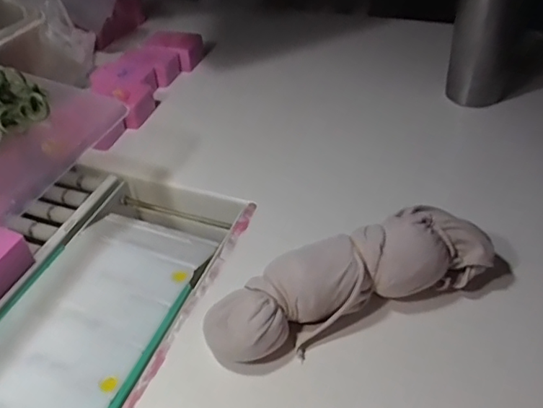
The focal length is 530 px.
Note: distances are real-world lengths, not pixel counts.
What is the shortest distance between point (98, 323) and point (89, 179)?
18.0cm

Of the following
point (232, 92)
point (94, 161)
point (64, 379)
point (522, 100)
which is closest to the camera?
point (64, 379)

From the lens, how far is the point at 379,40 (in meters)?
0.772

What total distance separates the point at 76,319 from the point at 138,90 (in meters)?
0.287

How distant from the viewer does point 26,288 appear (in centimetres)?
41.0

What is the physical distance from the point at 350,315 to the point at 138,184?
251mm

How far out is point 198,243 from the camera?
45.2cm

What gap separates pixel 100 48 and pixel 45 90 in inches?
12.71

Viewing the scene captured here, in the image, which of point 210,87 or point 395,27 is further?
point 395,27

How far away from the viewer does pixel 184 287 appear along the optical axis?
1.321ft

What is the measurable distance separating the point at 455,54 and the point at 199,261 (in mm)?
363

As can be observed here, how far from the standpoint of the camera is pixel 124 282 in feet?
1.335

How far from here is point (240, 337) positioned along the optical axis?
0.347 meters

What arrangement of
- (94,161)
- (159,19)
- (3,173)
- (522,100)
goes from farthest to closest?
(159,19) → (522,100) → (94,161) → (3,173)

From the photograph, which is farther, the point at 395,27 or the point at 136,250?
the point at 395,27

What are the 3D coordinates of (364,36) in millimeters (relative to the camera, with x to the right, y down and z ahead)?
(136, -246, 778)

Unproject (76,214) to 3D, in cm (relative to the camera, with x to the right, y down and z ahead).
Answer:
(-17.6, 1.0, 47.3)

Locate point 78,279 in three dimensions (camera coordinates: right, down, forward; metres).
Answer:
(-0.149, 0.058, 0.408)

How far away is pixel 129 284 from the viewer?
0.406 metres

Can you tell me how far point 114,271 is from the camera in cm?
41.4

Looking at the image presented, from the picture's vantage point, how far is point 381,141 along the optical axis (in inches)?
28.89

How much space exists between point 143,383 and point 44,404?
6.3 cm

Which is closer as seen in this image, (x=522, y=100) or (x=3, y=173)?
(x=3, y=173)
